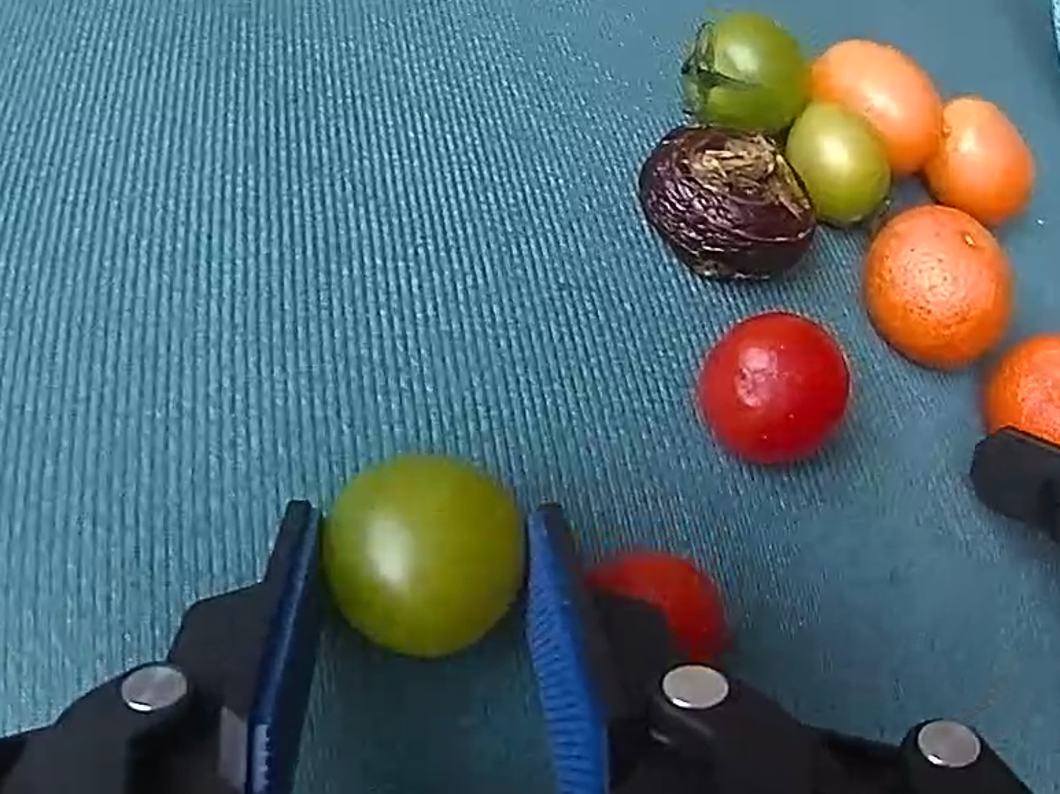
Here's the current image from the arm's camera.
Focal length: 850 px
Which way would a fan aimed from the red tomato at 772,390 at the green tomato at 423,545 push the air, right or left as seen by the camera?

Left

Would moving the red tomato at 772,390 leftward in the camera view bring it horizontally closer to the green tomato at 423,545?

Yes

